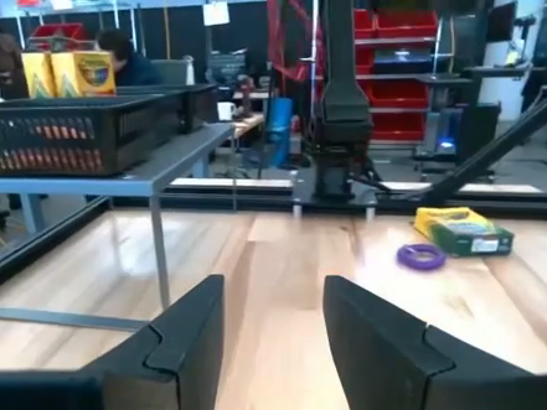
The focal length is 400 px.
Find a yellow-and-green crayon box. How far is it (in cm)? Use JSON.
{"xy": [81, 67], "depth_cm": 40.9}
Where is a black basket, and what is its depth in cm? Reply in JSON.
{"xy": [86, 136], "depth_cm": 28.8}
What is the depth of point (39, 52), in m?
0.396
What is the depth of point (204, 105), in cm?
53.5
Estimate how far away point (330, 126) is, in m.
0.550
